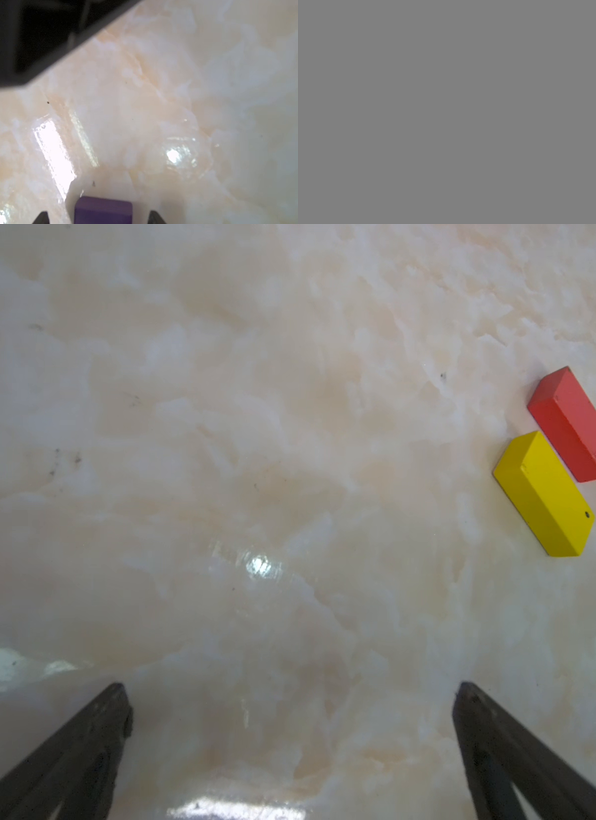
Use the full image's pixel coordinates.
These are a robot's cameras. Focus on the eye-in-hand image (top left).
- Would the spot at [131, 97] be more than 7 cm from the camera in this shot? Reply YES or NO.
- YES
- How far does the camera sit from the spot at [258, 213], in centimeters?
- 11.1 cm
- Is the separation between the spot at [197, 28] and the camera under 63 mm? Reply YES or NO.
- NO
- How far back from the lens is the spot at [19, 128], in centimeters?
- 10.0 cm
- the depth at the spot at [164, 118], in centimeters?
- 10.8 cm
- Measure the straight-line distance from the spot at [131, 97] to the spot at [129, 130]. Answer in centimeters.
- 1.6 cm
